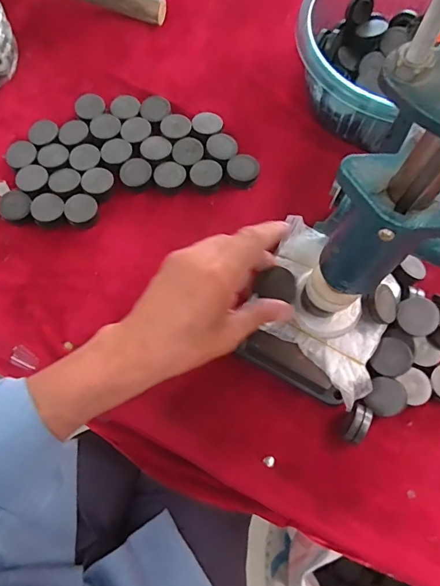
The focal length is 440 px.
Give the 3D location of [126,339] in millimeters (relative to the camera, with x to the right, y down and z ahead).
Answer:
(-67, 33, 309)

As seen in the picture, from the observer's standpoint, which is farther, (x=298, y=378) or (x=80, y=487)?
(x=80, y=487)

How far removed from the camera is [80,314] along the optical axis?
417mm

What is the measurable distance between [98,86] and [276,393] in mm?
398

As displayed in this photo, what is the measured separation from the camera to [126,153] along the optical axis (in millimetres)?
462

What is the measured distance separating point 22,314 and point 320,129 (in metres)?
0.363

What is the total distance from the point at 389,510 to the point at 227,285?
226mm

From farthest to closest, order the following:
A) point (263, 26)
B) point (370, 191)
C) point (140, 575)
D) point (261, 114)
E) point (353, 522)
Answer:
point (263, 26)
point (261, 114)
point (140, 575)
point (353, 522)
point (370, 191)

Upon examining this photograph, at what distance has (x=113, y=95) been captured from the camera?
49.4 centimetres

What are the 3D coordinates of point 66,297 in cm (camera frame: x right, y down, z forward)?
(-15.1, 0.5, 42.0)

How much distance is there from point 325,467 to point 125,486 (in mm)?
229

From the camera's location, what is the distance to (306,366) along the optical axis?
38.3 centimetres

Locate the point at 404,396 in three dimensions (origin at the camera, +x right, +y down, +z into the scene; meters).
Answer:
(0.152, 0.087, 0.384)

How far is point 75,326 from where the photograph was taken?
0.414 metres

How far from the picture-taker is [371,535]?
0.359m

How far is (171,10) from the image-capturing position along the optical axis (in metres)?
0.558

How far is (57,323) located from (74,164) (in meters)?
0.169

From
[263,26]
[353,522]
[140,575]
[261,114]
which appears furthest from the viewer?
[263,26]

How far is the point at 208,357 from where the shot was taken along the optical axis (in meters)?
0.318

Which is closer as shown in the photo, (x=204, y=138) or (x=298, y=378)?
(x=298, y=378)

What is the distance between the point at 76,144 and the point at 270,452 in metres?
0.364

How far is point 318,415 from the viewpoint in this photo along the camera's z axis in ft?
1.281

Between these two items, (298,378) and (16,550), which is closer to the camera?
(298,378)
